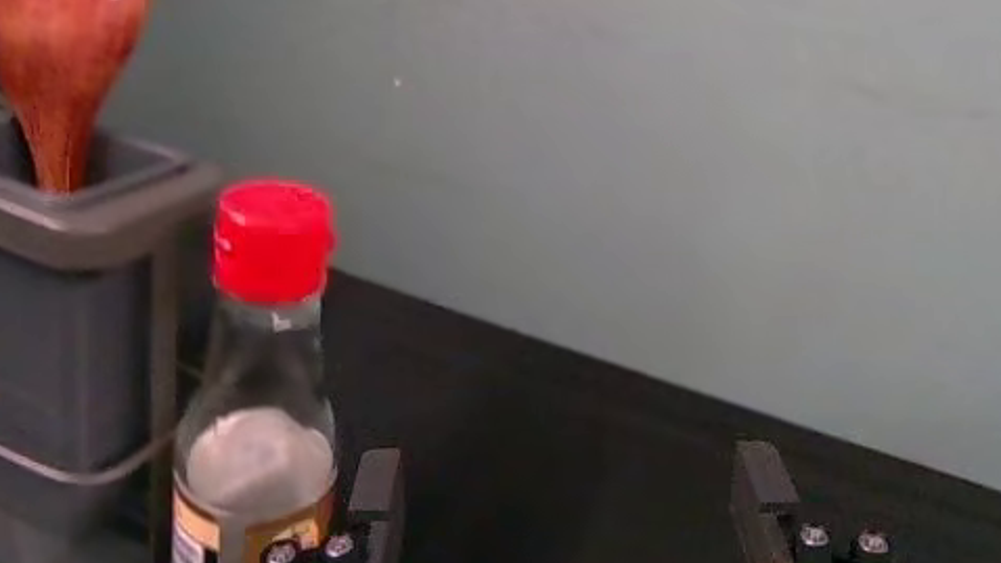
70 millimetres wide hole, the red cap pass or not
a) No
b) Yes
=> b
